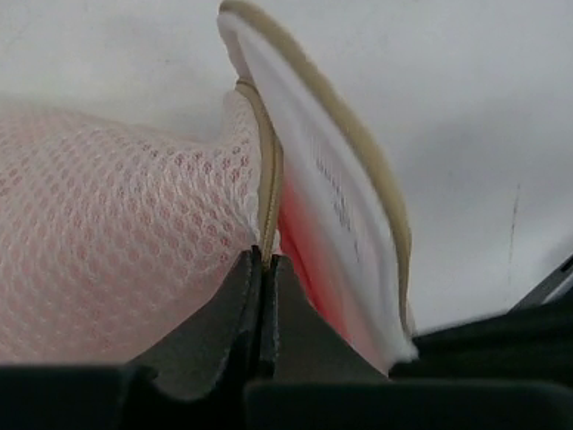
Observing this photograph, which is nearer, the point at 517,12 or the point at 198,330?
the point at 198,330

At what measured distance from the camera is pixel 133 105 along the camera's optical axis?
0.276 metres

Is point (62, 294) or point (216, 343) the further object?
point (62, 294)

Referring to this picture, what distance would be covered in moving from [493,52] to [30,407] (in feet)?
1.670

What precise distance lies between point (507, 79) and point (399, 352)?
16.10 inches

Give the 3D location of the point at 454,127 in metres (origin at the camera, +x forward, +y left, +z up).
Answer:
(0.434, -0.127, 0.066)

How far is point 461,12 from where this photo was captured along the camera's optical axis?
18.02 inches

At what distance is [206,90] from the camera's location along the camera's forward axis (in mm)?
303

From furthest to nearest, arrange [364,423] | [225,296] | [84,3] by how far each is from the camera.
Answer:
[84,3] > [225,296] > [364,423]

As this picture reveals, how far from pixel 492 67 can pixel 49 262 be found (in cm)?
39.6

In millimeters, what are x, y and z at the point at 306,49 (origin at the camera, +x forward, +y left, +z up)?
(349, -12, 101)

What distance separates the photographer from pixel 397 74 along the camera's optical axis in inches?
15.78

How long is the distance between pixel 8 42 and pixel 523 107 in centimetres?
41.6

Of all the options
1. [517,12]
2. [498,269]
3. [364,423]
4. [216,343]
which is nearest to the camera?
[364,423]

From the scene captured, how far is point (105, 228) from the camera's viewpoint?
0.215m

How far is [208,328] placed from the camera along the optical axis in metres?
0.095

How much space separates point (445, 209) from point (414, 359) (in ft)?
0.954

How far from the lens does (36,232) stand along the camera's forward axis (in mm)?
216

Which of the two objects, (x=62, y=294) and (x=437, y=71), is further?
(x=437, y=71)

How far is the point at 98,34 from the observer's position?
10.59 inches

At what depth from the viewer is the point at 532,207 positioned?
1.616 ft

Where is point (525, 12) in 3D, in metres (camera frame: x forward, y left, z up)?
(0.520, -0.219, 0.186)

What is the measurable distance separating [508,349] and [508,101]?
0.404 meters
